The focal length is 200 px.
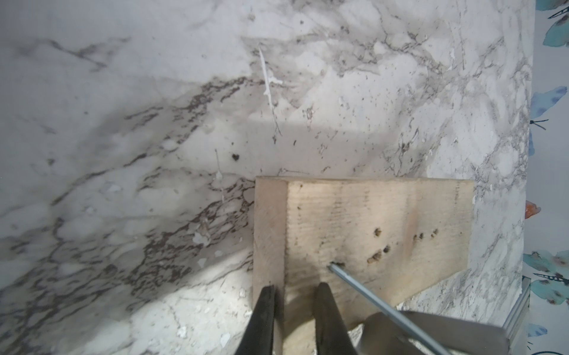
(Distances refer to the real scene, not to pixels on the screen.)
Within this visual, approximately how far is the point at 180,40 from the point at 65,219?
0.228ft

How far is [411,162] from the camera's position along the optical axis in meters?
0.162

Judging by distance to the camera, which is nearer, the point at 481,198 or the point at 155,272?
the point at 155,272

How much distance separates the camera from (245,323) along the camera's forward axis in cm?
10.3

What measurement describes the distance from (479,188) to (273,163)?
10.98 inches

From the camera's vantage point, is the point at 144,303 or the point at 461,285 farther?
the point at 461,285

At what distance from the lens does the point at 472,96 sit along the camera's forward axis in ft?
0.658

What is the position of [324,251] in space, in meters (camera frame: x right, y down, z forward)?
(0.015, 0.027, 0.081)

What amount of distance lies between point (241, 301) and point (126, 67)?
0.104 meters

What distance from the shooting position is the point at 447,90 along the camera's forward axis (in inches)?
6.90

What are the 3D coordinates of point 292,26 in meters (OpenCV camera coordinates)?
(0.002, -0.069, 0.095)

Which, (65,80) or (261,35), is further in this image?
(261,35)

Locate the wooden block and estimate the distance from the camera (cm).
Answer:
[369, 221], 9.7 cm

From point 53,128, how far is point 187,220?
0.159ft

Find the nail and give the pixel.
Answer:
(366, 292)

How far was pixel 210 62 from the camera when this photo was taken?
0.080 meters

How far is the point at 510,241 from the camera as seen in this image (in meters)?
0.337

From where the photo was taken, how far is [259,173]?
9.7cm

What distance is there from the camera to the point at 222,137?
0.087m
